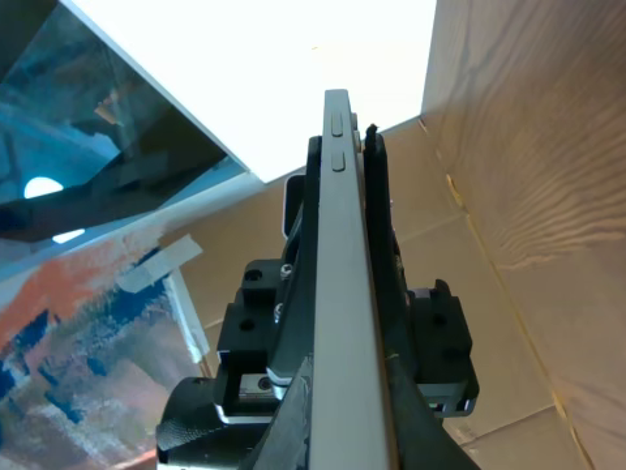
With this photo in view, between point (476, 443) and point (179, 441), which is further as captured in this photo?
point (476, 443)

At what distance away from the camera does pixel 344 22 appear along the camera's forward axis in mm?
505

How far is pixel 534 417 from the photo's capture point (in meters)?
0.744

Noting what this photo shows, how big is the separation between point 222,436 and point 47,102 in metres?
0.484

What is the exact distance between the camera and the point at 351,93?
67.2 cm

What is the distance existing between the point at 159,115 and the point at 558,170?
508 millimetres

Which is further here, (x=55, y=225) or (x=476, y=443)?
(x=55, y=225)

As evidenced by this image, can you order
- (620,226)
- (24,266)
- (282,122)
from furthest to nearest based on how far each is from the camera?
(24,266) → (282,122) → (620,226)

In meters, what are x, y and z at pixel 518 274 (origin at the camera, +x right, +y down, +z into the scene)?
(0.332, 0.064, 0.663)

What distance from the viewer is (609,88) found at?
0.945 ft

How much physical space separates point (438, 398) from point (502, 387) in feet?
2.363

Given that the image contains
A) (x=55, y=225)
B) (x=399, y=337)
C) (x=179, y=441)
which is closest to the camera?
(x=399, y=337)

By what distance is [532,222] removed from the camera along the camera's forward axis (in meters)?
0.521

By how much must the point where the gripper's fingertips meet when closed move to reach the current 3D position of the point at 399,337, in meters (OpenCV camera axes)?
(0.022, -0.002, 0.037)

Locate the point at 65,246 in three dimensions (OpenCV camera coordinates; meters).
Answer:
(-0.499, 0.022, 0.884)

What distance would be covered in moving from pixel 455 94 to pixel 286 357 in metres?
0.557

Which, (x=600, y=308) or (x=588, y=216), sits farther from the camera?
(x=600, y=308)

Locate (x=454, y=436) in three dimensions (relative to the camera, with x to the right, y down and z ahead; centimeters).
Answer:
(26.5, 37.6, 77.3)

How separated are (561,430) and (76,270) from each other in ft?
3.206

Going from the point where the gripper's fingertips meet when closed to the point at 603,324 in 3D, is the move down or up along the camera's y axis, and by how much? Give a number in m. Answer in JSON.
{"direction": "down", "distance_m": 0.065}

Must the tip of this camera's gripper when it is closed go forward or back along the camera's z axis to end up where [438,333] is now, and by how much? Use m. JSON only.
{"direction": "forward", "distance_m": 0.075}

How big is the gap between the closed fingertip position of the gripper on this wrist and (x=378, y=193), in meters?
0.057

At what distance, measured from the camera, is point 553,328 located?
60.6 cm

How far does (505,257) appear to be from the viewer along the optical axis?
688 mm

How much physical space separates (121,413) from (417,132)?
0.794 m

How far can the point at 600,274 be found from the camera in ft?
1.347

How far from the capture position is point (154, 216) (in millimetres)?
874
